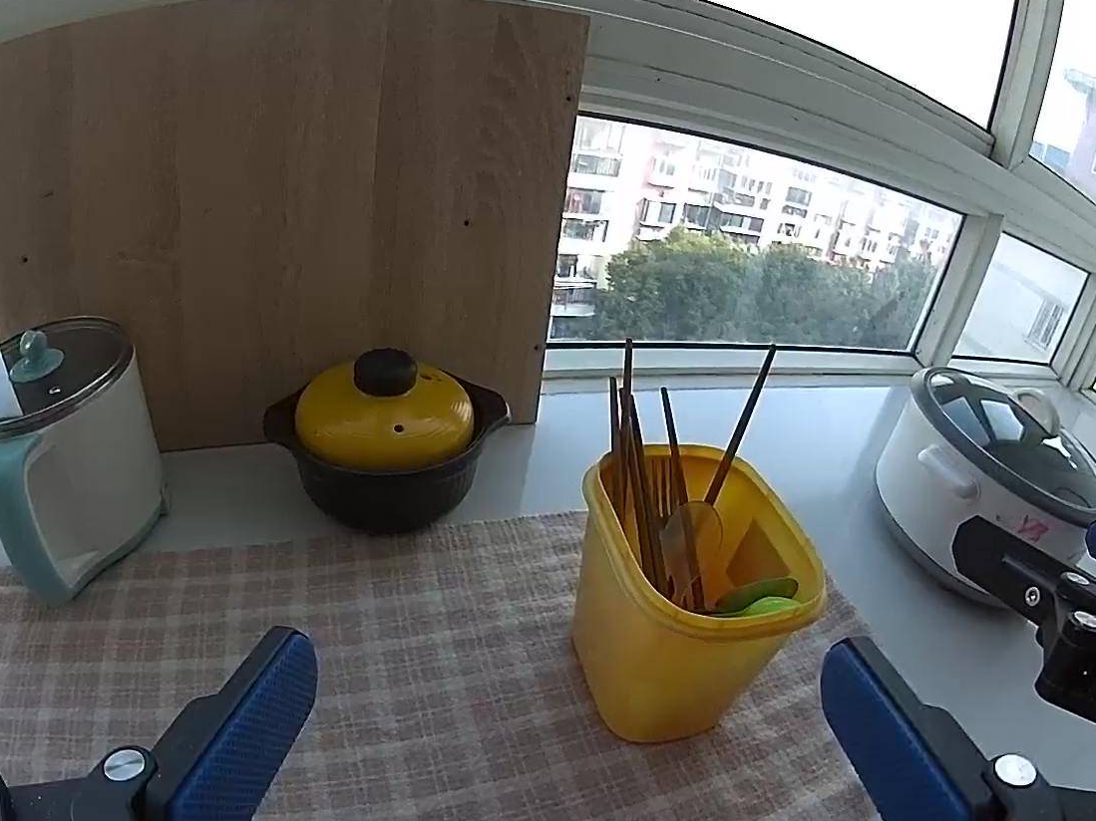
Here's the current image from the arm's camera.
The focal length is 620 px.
[INFO] distance the large wooden board at pixel (280, 186) to the yellow plastic container at pixel (662, 668): 453 mm
[INFO] the large wooden board depth estimate: 430 mm
[INFO] more remote of the yellow lid and the yellow plastic container: the yellow lid
